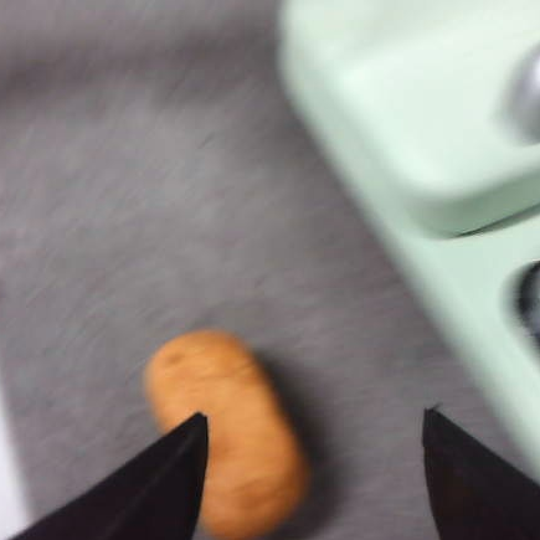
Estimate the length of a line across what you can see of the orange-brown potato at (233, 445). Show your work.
True span ≈ 9.2 cm
Endpoints: (185, 335), (271, 529)
Apparent span = √((271 - 185)² + (529 - 335)²) = 212 px
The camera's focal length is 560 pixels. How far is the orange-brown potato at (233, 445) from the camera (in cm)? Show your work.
Distance = focal length · true span / apparent span = 560 · 9.2 / 212 = 24.3 cm
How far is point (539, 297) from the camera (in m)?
0.22
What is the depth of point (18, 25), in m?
0.41
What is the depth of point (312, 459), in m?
0.26
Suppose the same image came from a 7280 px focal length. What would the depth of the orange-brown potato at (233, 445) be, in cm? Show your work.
Distance = focal length · true span / apparent span = 7280 · 9.2 / 212 = 315.9 cm
